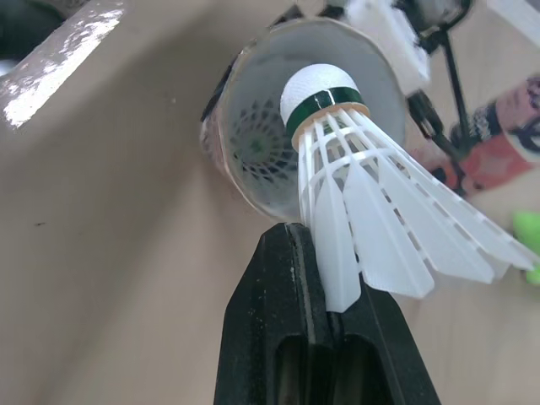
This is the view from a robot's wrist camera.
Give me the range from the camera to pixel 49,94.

0.216 m.

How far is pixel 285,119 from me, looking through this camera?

I'd say 0.118 m.

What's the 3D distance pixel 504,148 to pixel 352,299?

Just about 0.267 m.

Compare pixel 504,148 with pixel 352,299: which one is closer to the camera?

Closer: pixel 352,299

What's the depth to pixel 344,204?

Around 0.074 m.

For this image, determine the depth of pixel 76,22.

I'd say 0.236 m.

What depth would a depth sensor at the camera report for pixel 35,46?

0.224 m.

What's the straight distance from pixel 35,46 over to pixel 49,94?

Estimated: 0.039 m.

